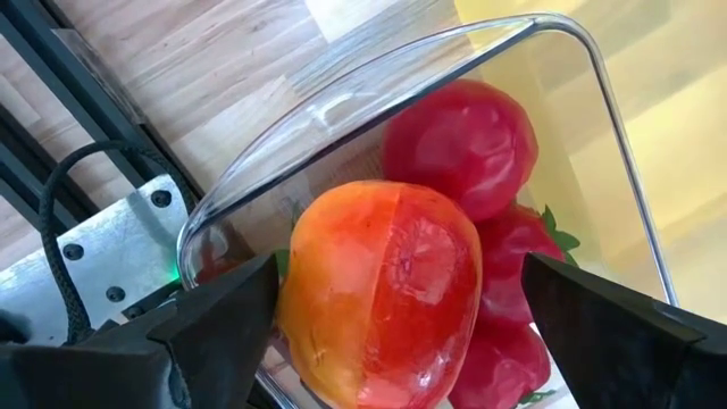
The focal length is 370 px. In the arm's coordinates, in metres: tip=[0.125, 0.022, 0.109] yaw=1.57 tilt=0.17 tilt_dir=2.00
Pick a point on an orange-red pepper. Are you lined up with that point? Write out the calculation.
Orange-red pepper: at (381, 297)
Where the gripper would land: (401, 272)
Offset right in the picture ≈ -0.009 m
Offset up in the picture ≈ 0.003 m
Picture right, in the arm's axes = (cos(yaw), sin(yaw)) = (cos(1.57), sin(1.57)) = (0.001, 1.000)
Picture up, in the arm's axes = (-sin(yaw), cos(yaw)) = (-1.000, 0.001)
Move = offset right × picture right + offset up × picture up = -0.009 × (0.001, 1.000) + 0.003 × (-1.000, 0.001) = (-0.003, -0.009) m
Goal = tip + move = (0.125, 0.022) + (-0.003, -0.009) = (0.122, 0.013) m
Length of the move = √((-0.003)² + (-0.009)²) = 0.009 m
Lined up (within 0.02 m)? 0.009 < 0.02, so yes
